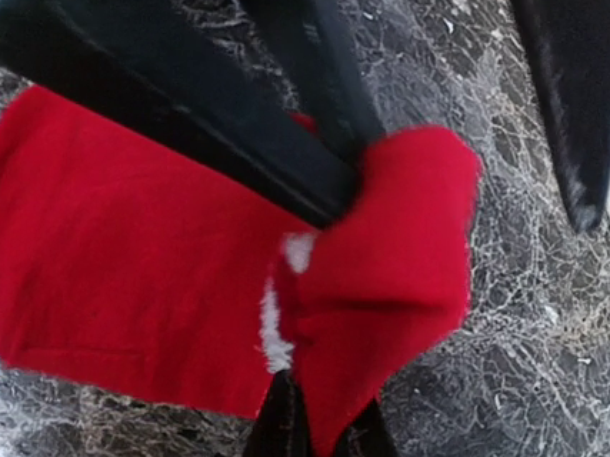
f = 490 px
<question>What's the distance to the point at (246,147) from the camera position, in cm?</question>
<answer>6.6 centimetres</answer>
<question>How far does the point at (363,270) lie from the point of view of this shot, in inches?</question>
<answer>3.3 inches</answer>
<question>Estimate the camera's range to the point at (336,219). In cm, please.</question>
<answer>8.4 centimetres</answer>
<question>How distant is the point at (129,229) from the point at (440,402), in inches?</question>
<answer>4.1 inches</answer>
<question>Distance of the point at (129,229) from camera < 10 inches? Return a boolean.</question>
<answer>True</answer>
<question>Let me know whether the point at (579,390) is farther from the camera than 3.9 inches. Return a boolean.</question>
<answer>True</answer>
